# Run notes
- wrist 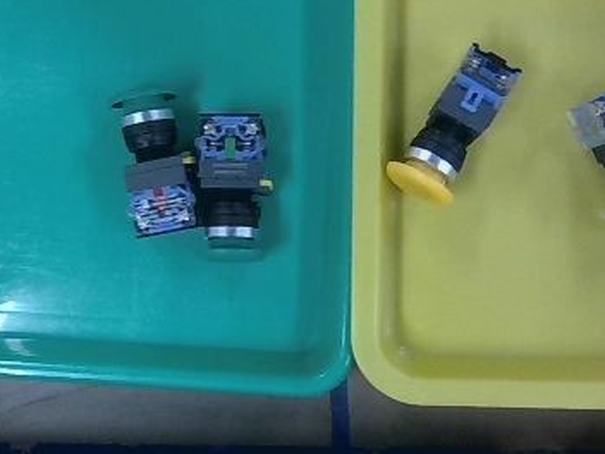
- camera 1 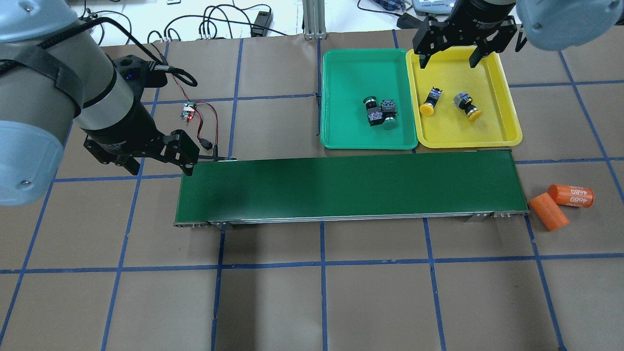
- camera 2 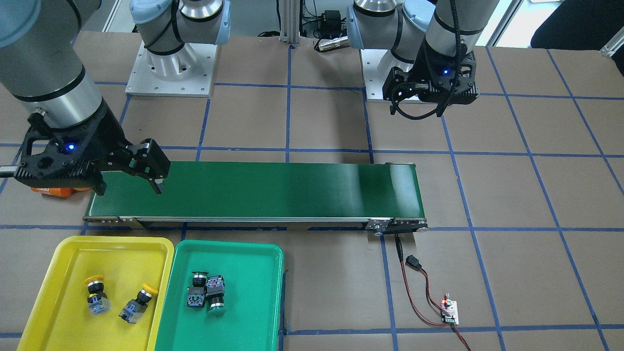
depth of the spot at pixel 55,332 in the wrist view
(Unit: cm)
44.3
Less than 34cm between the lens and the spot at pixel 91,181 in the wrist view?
No.
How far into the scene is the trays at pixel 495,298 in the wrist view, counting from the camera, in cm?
44.1
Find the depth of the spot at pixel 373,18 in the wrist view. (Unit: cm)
41.3
